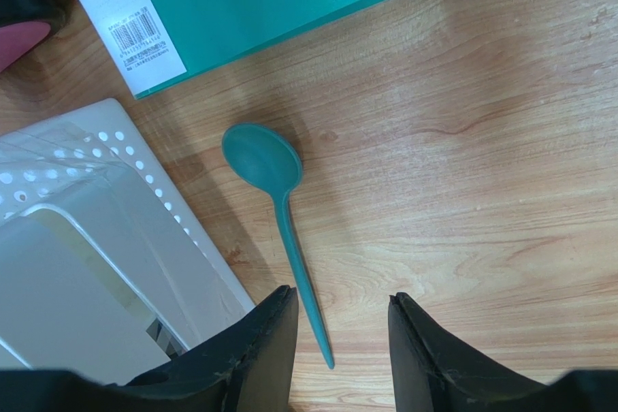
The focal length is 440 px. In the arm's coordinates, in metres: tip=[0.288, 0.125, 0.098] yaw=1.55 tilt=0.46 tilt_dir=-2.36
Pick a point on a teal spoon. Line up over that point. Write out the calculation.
Teal spoon: at (280, 204)
Going straight down, the gripper lands at: (402, 190)
Error right in the picture ≈ -0.066 m
Error up in the picture ≈ -0.015 m
Picture right, in the arm's axes = (cos(yaw), sin(yaw)) = (cos(1.55), sin(1.55)) = (0.021, 1.000)
Picture up, in the arm's axes = (-sin(yaw), cos(yaw)) = (-1.000, 0.021)
Move = error right · picture right + error up · picture up = -0.066 · (0.021, 1.000) + (-0.015) · (-1.000, 0.021) = (0.014, -0.066) m
New position = tip + move = (0.288, 0.125) + (0.014, -0.066) = (0.302, 0.059) m
Distance to move = √(0.014² + (-0.066)²) = 0.067 m
Lined up before moving (within 0.02 m)? 0.067 ≥ 0.02, so no
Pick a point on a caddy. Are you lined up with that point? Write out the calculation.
Caddy: at (47, 265)
Going straight down, the gripper lands at: (402, 190)
Error right in the picture ≈ -0.102 m
Error up in the picture ≈ 0.006 m (measured parallel to the ground, though from here the point appears below the landing spot)
Picture right, in the arm's axes = (cos(yaw), sin(yaw)) = (cos(1.55), sin(1.55)) = (0.021, 1.000)
Picture up, in the arm's axes = (-sin(yaw), cos(yaw)) = (-1.000, 0.021)
Move = error right · picture right + error up · picture up = -0.102 · (0.021, 1.000) + 0.006 · (-1.000, 0.021) = (-0.008, -0.102) m
New position = tip + move = (0.288, 0.125) + (-0.008, -0.102) = (0.280, 0.023) m
Distance to move = √((-0.008)² + (-0.102)²) = 0.102 m
Lined up (within 0.02 m)? 0.102 ≥ 0.02, so no
